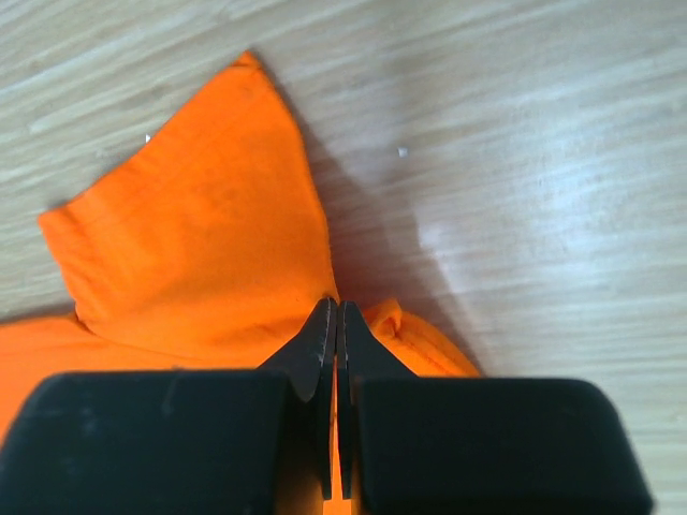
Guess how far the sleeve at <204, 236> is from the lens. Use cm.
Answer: About 20.7 cm.
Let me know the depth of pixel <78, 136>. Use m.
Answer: About 0.206 m.
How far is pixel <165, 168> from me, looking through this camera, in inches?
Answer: About 7.9 in.
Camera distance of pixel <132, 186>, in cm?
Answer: About 20.9 cm.
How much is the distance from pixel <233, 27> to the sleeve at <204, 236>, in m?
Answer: About 0.095 m.
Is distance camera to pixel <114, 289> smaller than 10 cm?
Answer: No.
